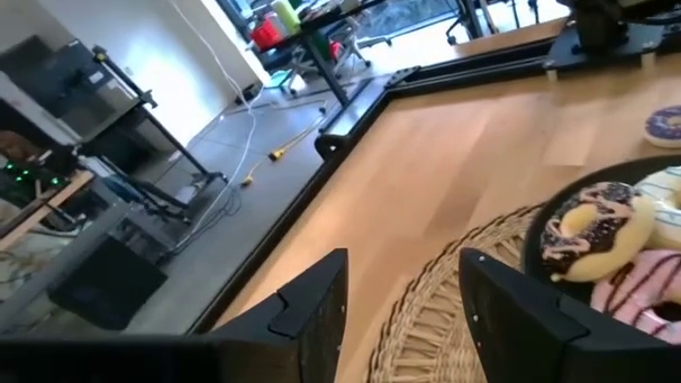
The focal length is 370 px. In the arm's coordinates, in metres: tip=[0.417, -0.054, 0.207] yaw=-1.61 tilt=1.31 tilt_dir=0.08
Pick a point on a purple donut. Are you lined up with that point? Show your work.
Purple donut: pixel (678, 122)
Going straight down, the gripper lands: below the picture
Offset right in the picture ≈ 0.233 m
Offset up in the picture ≈ 0.240 m
Picture right, in the arm's axes = (cos(yaw), sin(yaw)) = (cos(-1.61), sin(-1.61)) = (-0.039, -0.999)
Picture up, in the arm's axes = (-sin(yaw), cos(yaw)) = (0.999, -0.039)
Move = offset right × picture right + offset up × picture up = 0.233 × (-0.039, -0.999) + 0.240 × (0.999, -0.039) = (0.231, -0.242) m
New position = tip + move = (0.417, -0.054) + (0.231, -0.242) = (0.648, -0.296) m
Distance to move = √(0.231² + (-0.242)²) = 0.335 m
Lined up (within 0.02 m)? 0.335 ≥ 0.02, so no
